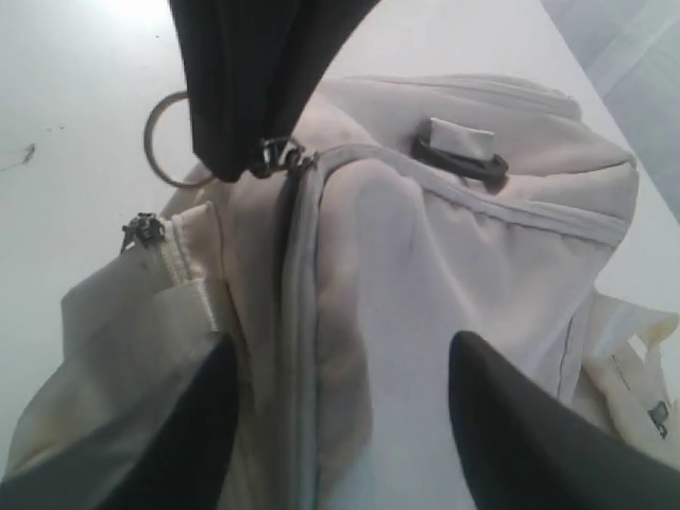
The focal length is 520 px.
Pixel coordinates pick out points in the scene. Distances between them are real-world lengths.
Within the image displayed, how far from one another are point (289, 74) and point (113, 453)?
0.254ft

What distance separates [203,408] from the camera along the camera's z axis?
8.9cm

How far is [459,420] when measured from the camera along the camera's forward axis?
0.306ft

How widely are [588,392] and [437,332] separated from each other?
25.0 centimetres

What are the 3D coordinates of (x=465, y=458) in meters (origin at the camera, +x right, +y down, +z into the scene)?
(0.022, 0.039, 0.091)

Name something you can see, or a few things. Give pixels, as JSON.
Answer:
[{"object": "black plastic strap ring", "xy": [462, 159]}, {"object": "metal ring", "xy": [168, 139]}]

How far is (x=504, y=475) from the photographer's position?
0.229 ft

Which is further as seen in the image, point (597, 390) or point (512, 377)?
point (597, 390)

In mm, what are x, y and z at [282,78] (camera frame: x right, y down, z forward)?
(-12, -33, 112)

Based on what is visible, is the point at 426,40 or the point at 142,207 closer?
the point at 142,207

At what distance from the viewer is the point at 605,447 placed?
0.240ft

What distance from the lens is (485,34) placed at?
702mm

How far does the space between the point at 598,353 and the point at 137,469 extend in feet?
1.120

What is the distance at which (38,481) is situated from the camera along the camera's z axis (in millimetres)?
65

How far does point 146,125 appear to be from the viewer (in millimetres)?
382

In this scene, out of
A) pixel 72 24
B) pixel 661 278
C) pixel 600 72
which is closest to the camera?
pixel 72 24

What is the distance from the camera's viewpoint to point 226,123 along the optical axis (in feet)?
0.370
